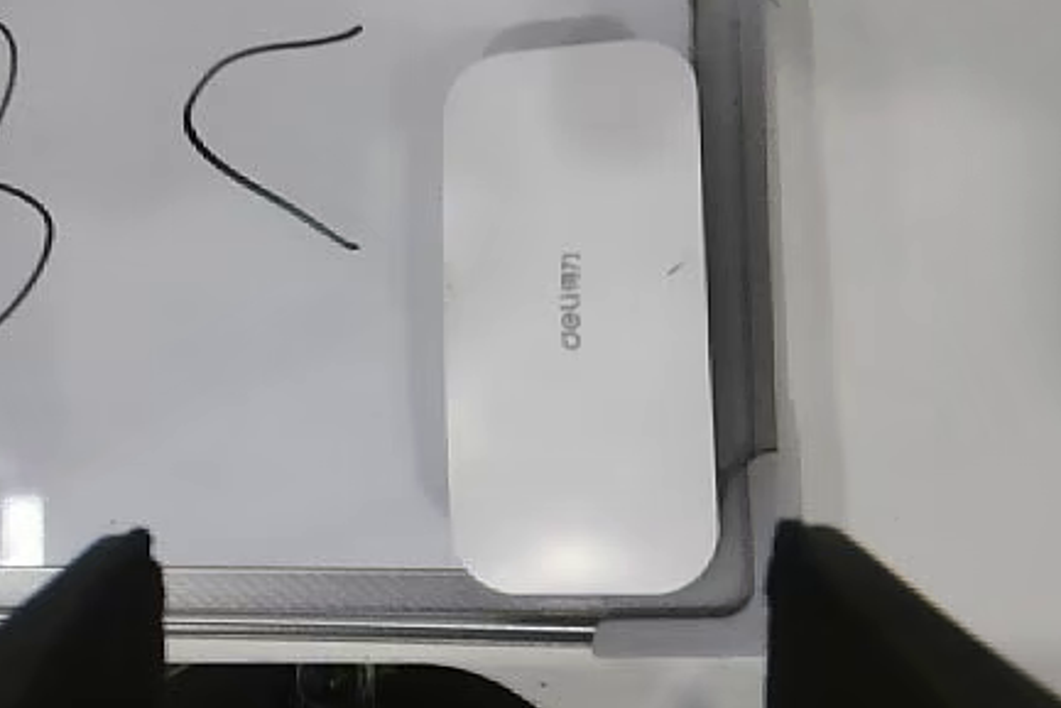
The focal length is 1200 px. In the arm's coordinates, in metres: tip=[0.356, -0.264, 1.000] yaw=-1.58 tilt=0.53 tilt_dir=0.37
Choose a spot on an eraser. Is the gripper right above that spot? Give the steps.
Eraser: pixel (579, 319)
Where the gripper would land: (589, 510)
Error right in the picture ≈ -0.001 m
Error up in the picture ≈ 0.044 m
Picture right, in the arm's axes = (cos(yaw), sin(yaw)) = (cos(-1.58), sin(-1.58)) = (-0.009, -1.000)
Picture up, in the arm's axes = (-sin(yaw), cos(yaw)) = (1.000, -0.009)
Move = error right * picture right + error up * picture up = -0.001 * (-0.009, -1.000) + 0.044 * (1.000, -0.009) = (0.044, 0.001) m
Target = tip + move = (0.356, -0.264) + (0.044, 0.001) = (0.400, -0.263) m
Distance to move = sqrt(0.044^2 + 0.001^2) = 0.044 m
Lined up (within 0.02 m)? 0.044 >= 0.02, so no
